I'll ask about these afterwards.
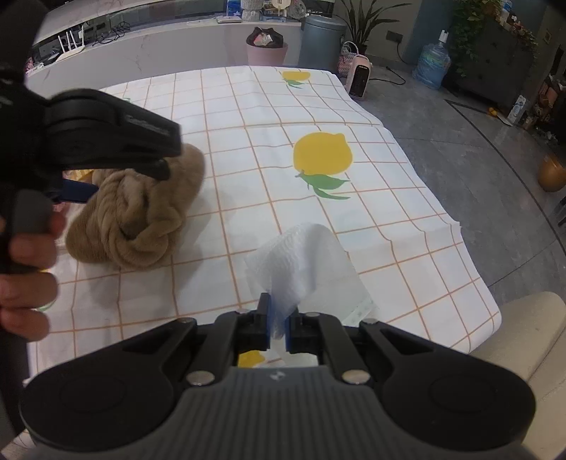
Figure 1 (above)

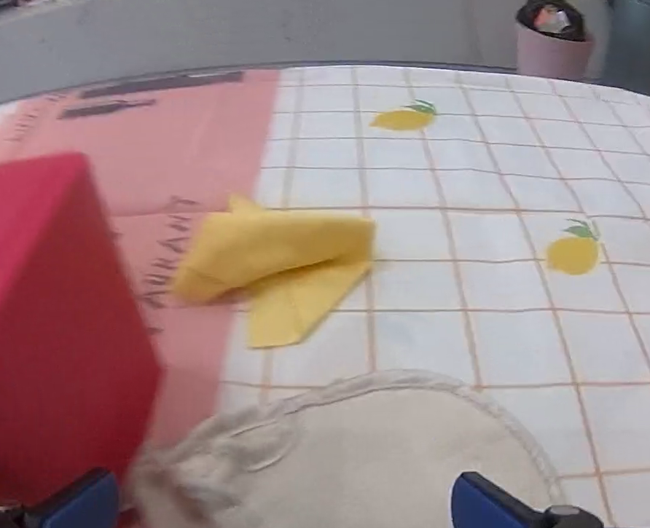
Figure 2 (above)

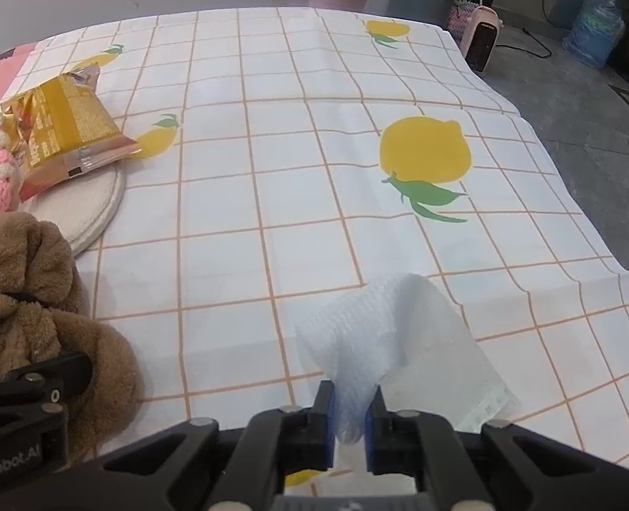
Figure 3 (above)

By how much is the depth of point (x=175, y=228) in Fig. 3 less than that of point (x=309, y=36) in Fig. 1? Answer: 897 millimeters
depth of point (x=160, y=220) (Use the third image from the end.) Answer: Approximately 178 millimeters
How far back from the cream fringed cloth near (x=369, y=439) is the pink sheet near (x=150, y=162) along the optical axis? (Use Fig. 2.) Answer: Approximately 171 millimeters
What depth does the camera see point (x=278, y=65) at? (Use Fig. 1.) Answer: Approximately 1112 millimeters
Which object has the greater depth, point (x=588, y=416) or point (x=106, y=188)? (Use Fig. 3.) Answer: Point (x=106, y=188)
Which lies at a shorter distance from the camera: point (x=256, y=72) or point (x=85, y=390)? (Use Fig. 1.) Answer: Point (x=85, y=390)
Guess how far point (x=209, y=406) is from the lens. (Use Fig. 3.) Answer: Approximately 170 millimeters
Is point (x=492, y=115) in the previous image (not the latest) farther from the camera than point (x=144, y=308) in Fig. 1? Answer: Yes
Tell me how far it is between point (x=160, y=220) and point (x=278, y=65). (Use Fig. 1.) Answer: Approximately 1260 millimeters
